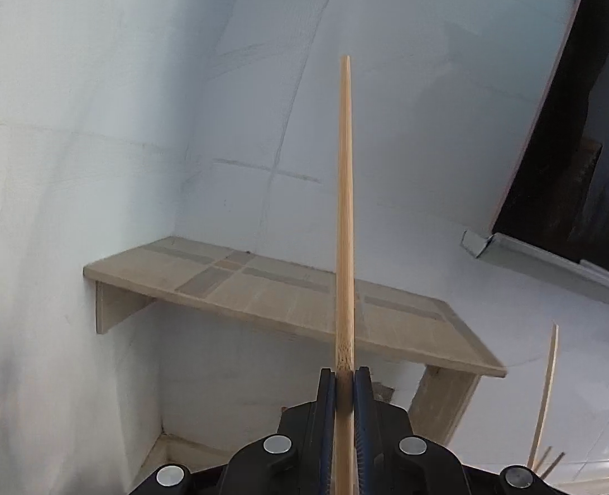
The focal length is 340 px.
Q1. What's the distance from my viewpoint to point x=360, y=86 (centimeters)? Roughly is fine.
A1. 30 centimeters.

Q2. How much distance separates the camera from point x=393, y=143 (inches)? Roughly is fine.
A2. 12 inches.

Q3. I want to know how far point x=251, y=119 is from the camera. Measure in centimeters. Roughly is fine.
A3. 31 centimeters.

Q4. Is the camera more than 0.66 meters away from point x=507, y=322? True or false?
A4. False.

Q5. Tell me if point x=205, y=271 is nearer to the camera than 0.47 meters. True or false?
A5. True.

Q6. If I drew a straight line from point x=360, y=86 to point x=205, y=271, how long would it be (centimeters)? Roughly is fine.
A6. 22 centimeters.

